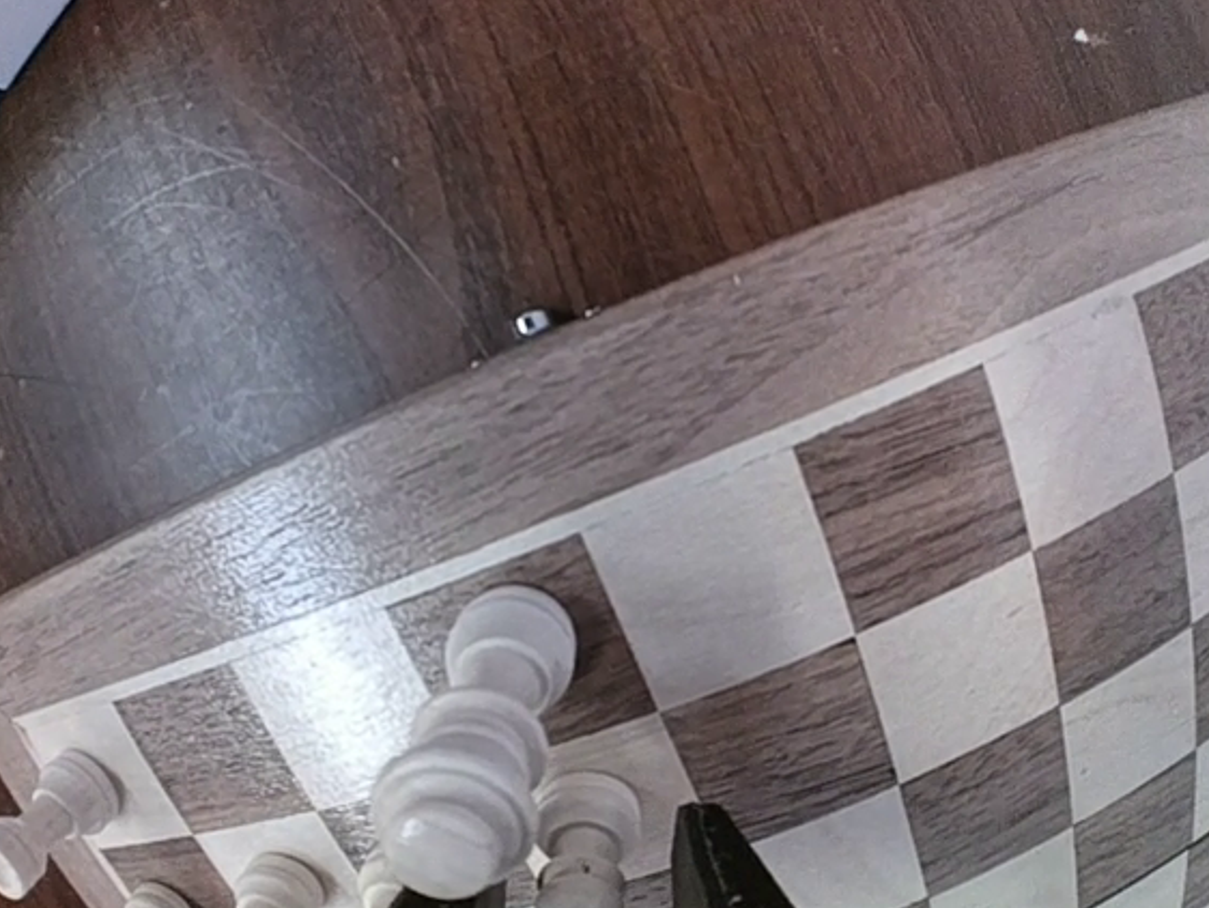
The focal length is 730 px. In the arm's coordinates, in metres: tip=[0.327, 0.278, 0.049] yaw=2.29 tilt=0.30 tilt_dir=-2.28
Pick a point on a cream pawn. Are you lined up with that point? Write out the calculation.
Cream pawn: at (584, 840)
Going straight down, the gripper lands at: (588, 841)
Offset right in the picture ≈ -0.001 m
Offset up in the picture ≈ -0.002 m
Picture right, in the arm's axes = (cos(yaw), sin(yaw)) = (cos(2.29), sin(2.29)) = (-0.659, 0.752)
Picture up, in the arm's axes = (-sin(yaw), cos(yaw)) = (-0.752, -0.659)
Move = offset right × picture right + offset up × picture up = -0.001 × (-0.659, 0.752) + (-0.002) × (-0.752, -0.659) = (0.002, 0.001) m
Goal = tip + move = (0.327, 0.278) + (0.002, 0.001) = (0.329, 0.279) m
Length of the move = √(0.002² + 0.001²) = 0.002 m
Lined up (within 0.02 m)? 0.002 < 0.02, so yes
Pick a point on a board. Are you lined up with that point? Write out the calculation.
Board: at (738, 349)
Going straight down, the gripper lands at: (588, 841)
Offset right in the picture ≈ 0.020 m
Offset up in the picture ≈ 0.067 m
Picture right, in the arm's axes = (cos(yaw), sin(yaw)) = (cos(2.29), sin(2.29)) = (-0.659, 0.752)
Picture up, in the arm's axes = (-sin(yaw), cos(yaw)) = (-0.752, -0.659)
Move = offset right × picture right + offset up × picture up = 0.020 × (-0.659, 0.752) + 0.067 × (-0.752, -0.659) = (-0.064, -0.029) m
Goal = tip + move = (0.327, 0.278) + (-0.064, -0.029) = (0.263, 0.249) m
Length of the move = √((-0.064)² + (-0.029)²) = 0.070 m
Lined up (within 0.02 m)? 0.070 ≥ 0.02, so no
